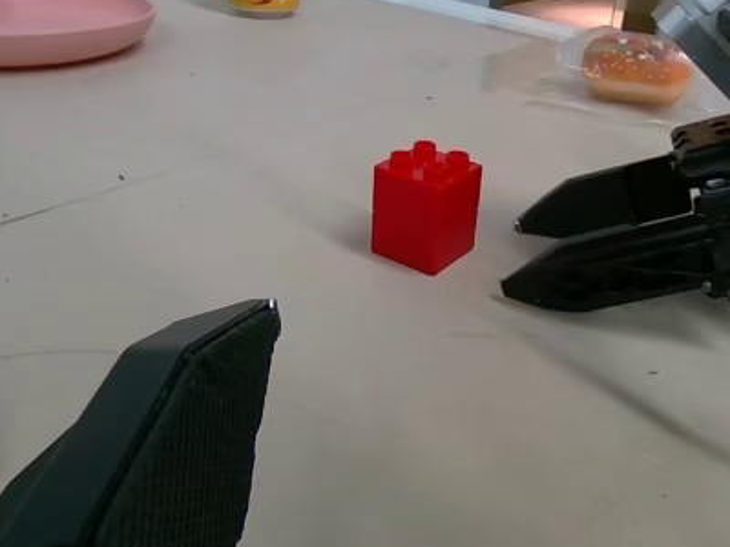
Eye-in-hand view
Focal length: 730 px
The width of the red cube near [424, 206] is 4.1 centimetres.
The depth of the red cube near [424, 206] is 26.8 centimetres.
